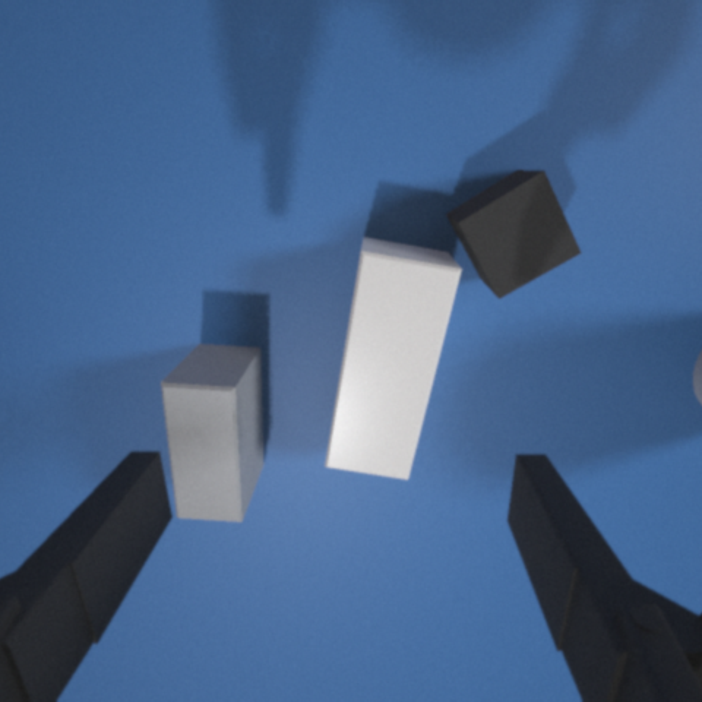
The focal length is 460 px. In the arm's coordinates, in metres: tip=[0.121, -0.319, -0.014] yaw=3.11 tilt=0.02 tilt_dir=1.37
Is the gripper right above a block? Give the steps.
Block: at (391, 356)
Where the gripper would land: (351, 373)
Gap right in the image ≈ 0.017 m
Gap up in the image ≈ 0.008 m
Image right, in the arm's axes = (cos(yaw), sin(yaw)) = (cos(3.11), sin(3.11)) = (-1.000, 0.032)
Image up, in the arm's axes = (-sin(yaw), cos(yaw)) = (-0.032, -1.000)
Move = gap right × image right + gap up × image up = 0.017 × (-1.000, 0.032) + 0.008 × (-0.032, -1.000) = (-0.017, -0.007) m
Target = tip + move = (0.121, -0.319) + (-0.017, -0.007) = (0.104, -0.326) m
Distance to move = √((-0.017)² + (-0.007)²) = 0.018 m
Lined up (within 0.02 m)? 0.018 < 0.02, so yes
